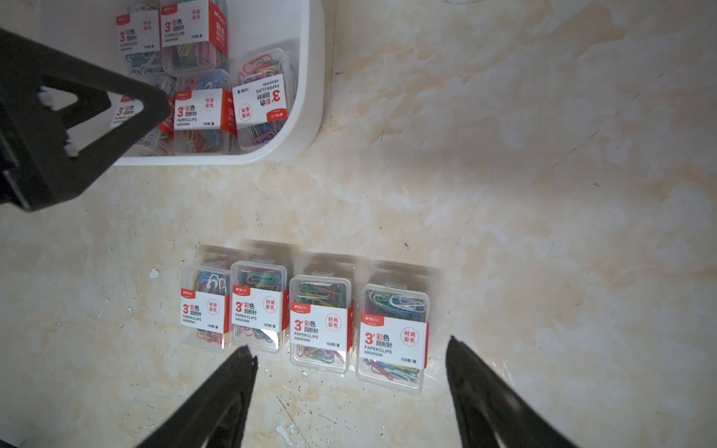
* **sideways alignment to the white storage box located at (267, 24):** 8.1 cm left
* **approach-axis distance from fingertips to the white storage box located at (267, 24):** 22.3 cm
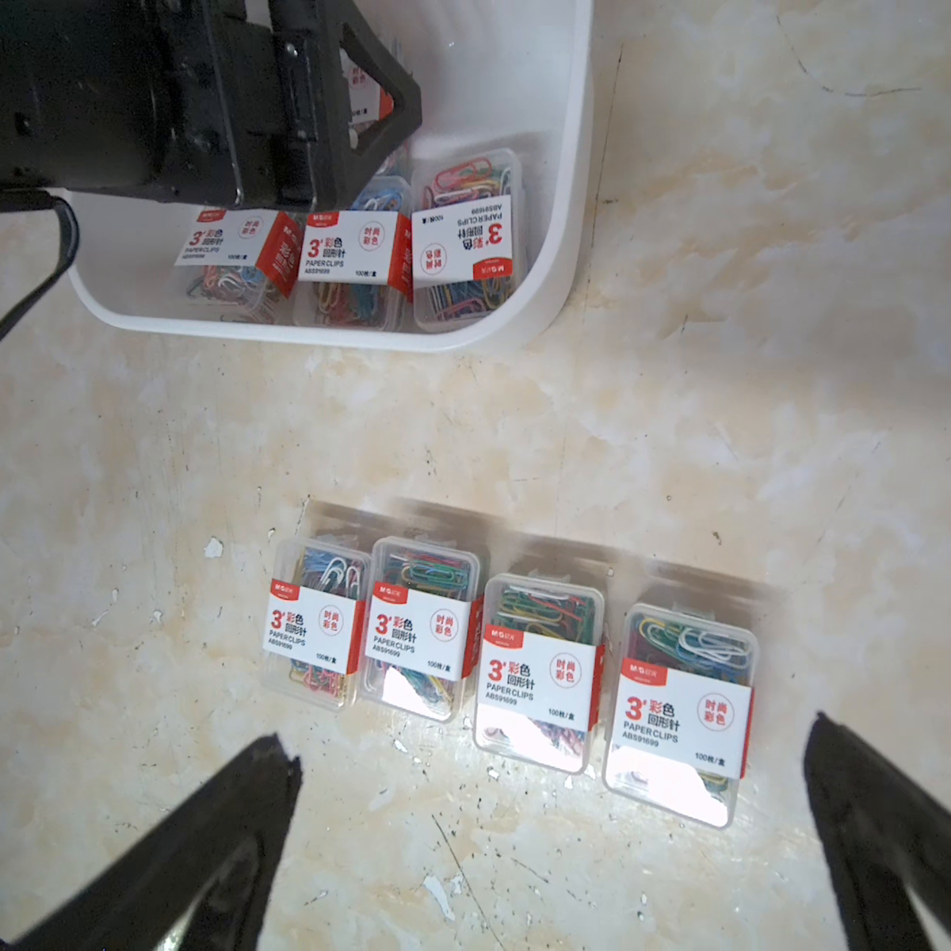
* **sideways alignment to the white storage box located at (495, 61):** 3.0 cm left
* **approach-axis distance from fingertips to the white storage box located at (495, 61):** 25.1 cm
